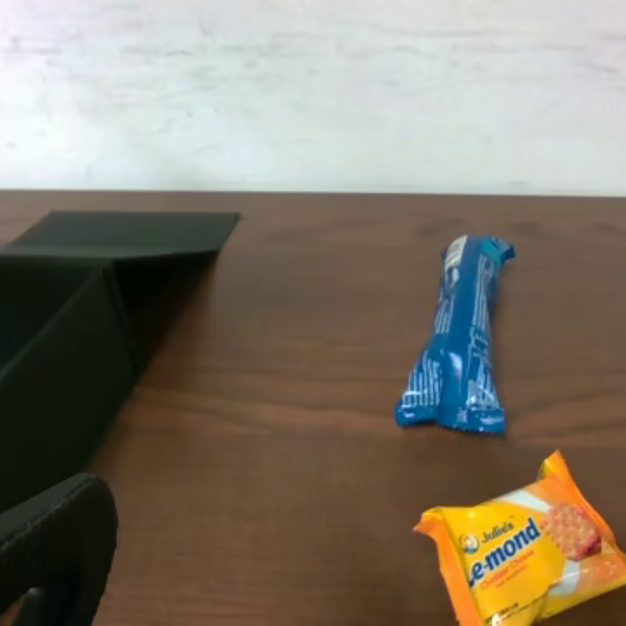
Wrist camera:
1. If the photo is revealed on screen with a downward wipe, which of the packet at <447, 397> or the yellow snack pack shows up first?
the packet
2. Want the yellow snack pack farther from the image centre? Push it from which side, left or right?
left
